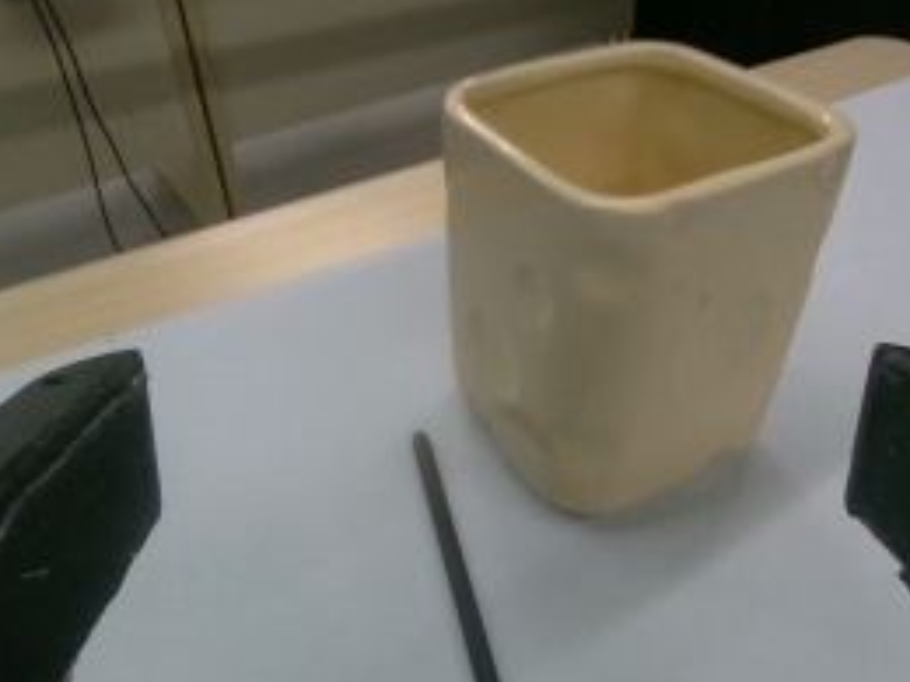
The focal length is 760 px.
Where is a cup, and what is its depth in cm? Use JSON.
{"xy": [645, 169], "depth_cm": 24.3}
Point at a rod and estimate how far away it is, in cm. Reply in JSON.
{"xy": [470, 620], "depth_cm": 20.0}
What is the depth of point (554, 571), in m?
0.211
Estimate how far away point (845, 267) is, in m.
0.316
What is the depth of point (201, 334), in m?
0.303
